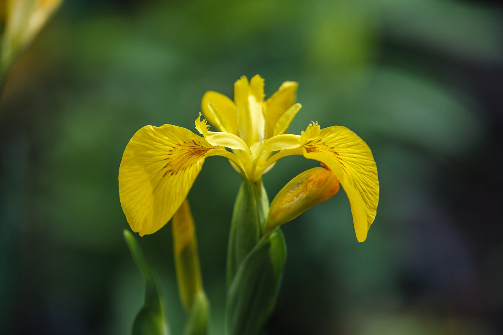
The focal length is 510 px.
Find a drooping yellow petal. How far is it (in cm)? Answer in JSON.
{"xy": [348, 171], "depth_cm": 16.6}
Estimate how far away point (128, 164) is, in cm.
15.7
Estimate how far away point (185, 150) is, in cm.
17.1
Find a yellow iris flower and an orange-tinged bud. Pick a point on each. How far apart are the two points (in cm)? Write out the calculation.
Yellow iris flower: at (249, 155), depth ≈ 17.5 cm
Orange-tinged bud: at (302, 195), depth ≈ 16.6 cm
Difference across the image ≈ 2.2 cm
Depth difference = 17.5 − 16.6 = 0.9 cm
Total distance = √(difference across the image² + depth difference²) = √(2.2² + 0.9²) = 2.4 cm
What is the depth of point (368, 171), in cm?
16.1
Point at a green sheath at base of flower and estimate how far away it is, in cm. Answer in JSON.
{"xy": [246, 224], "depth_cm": 17.6}
